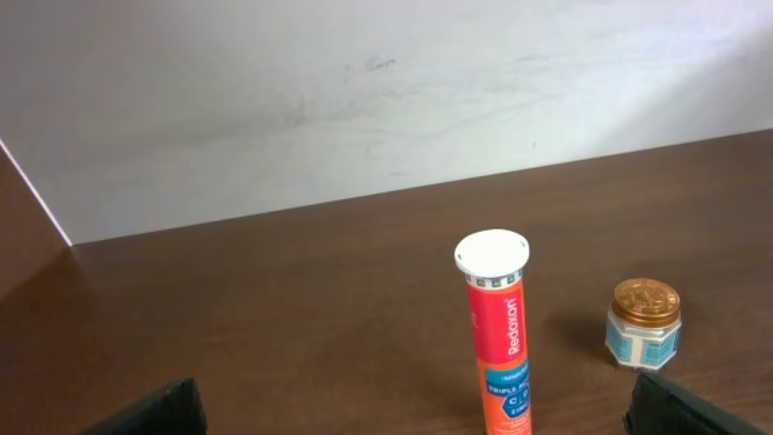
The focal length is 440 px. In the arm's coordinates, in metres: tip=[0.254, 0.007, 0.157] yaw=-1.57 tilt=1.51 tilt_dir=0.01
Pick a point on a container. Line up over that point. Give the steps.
Container: pixel (492, 251)
Going straight down, the gripper lands: below the image
Error right in the image: about 0.029 m
Error up in the image: about 0.106 m
Image right, in the arm's axes = (cos(yaw), sin(yaw)) = (cos(-1.57), sin(-1.57)) = (0.001, -1.000)
Image up, in the arm's axes = (-sin(yaw), cos(yaw)) = (1.000, 0.001)
Move = error right * image right + error up * image up = 0.029 * (0.001, -1.000) + 0.106 * (1.000, 0.001) = (0.106, -0.029) m
Goal = tip + move = (0.254, 0.007) + (0.106, -0.029) = (0.360, -0.022) m
Length of the move = sqrt(0.106^2 + (-0.029)^2) = 0.110 m
Lined up already (within 0.02 m)? 0.110 >= 0.02, so no
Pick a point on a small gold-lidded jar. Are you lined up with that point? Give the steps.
Small gold-lidded jar: pixel (643, 317)
Going straight down, the gripper lands: below the image
Error right in the image: about 0.120 m
Error up in the image: about 0.147 m
Image right, in the arm's axes = (cos(yaw), sin(yaw)) = (cos(-1.57), sin(-1.57)) = (0.001, -1.000)
Image up, in the arm's axes = (-sin(yaw), cos(yaw)) = (1.000, 0.001)
Move = error right * image right + error up * image up = 0.120 * (0.001, -1.000) + 0.147 * (1.000, 0.001) = (0.147, -0.120) m
Goal = tip + move = (0.254, 0.007) + (0.147, -0.120) = (0.401, -0.113) m
Length of the move = sqrt(0.147^2 + (-0.120)^2) = 0.190 m
Lined up (within 0.02 m)? 0.190 >= 0.02, so no
